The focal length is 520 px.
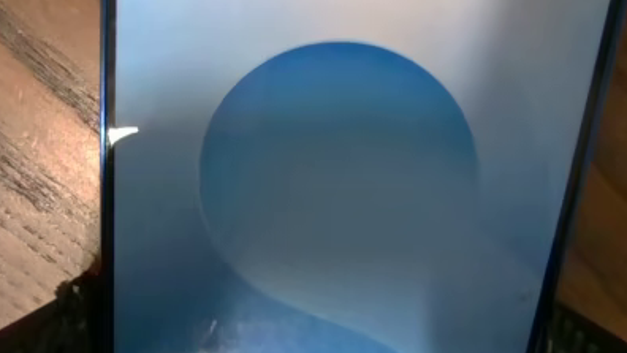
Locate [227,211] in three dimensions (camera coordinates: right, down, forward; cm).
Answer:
(-1.3, 0.5, 8.0)

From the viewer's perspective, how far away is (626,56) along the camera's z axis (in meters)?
0.08

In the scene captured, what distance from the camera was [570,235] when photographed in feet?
0.31

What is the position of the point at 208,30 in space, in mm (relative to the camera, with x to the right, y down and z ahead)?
(-15, -21, 72)

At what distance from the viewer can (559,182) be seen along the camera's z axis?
0.08m

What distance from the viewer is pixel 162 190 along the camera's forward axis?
0.260 ft

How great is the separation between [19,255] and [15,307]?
0.44 inches

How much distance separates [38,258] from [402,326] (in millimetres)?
67

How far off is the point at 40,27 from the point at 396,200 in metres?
0.06

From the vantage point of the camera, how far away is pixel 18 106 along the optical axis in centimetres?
8.7

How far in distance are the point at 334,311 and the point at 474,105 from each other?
39mm

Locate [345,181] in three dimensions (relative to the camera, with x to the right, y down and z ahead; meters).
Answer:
(0.005, 0.001, 0.079)

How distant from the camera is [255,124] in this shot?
0.08m

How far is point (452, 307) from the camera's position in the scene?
0.09 m

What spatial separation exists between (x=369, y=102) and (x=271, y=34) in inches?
0.68

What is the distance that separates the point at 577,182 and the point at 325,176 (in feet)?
0.13

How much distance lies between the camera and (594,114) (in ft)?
0.26

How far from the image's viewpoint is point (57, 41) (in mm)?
83
